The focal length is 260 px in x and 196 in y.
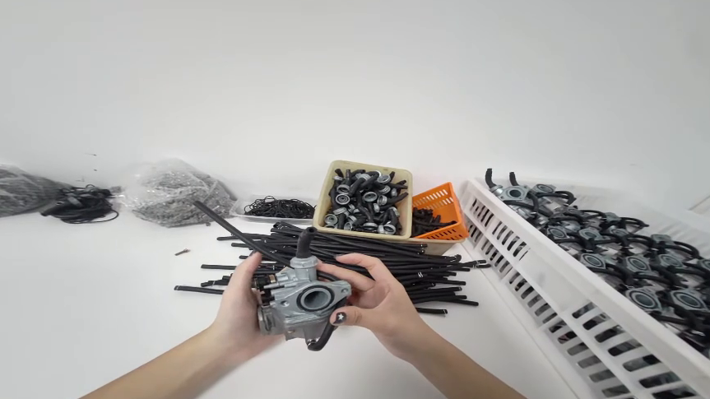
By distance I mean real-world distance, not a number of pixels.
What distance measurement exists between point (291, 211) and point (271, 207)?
38 mm

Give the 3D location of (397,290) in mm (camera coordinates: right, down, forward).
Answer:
(39, 113, 228)

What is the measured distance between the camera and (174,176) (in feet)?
1.42

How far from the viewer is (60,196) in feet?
1.57

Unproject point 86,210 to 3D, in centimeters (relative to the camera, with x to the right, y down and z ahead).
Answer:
(-44.7, 2.8, 44.1)

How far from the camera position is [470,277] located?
39.5 centimetres

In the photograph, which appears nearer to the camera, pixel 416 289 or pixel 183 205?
pixel 416 289

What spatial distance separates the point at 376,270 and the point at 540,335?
10.38 inches

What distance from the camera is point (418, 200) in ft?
1.70

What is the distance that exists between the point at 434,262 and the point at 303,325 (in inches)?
9.71

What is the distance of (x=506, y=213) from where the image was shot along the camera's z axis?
0.38 meters

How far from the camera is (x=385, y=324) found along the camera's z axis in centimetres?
19.1

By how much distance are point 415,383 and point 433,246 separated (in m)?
0.25

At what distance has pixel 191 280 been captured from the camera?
0.33 m

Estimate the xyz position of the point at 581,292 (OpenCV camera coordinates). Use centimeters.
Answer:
(24.3, 13.1, 25.6)

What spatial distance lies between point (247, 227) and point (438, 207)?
0.36 metres

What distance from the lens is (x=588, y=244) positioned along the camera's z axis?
41.1 cm

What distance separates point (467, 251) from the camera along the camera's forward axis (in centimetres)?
46.1

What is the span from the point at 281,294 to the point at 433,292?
0.831 ft
